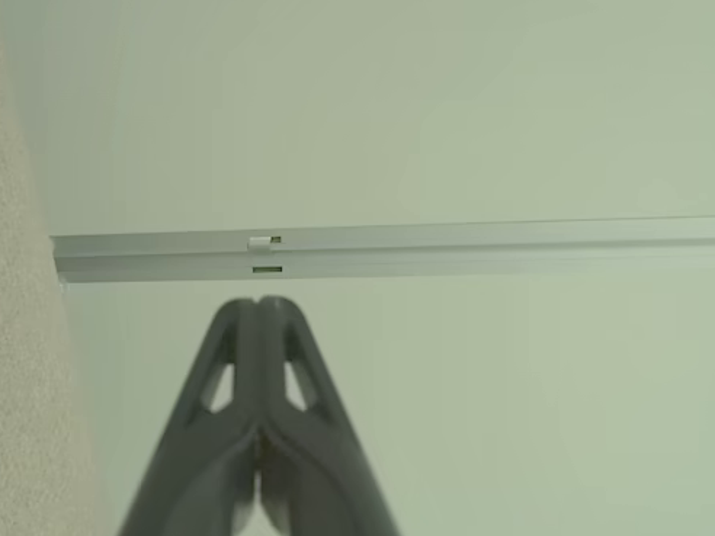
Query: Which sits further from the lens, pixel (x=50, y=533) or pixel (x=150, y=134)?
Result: pixel (x=150, y=134)
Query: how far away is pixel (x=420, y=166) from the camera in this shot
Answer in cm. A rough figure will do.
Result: roughly 64 cm
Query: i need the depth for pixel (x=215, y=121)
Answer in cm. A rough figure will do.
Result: roughly 60 cm
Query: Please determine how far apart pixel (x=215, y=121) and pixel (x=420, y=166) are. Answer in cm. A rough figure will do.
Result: roughly 18 cm
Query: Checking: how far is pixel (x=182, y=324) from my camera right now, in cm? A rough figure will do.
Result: roughly 72 cm
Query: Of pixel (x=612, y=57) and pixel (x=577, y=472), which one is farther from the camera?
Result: pixel (x=577, y=472)
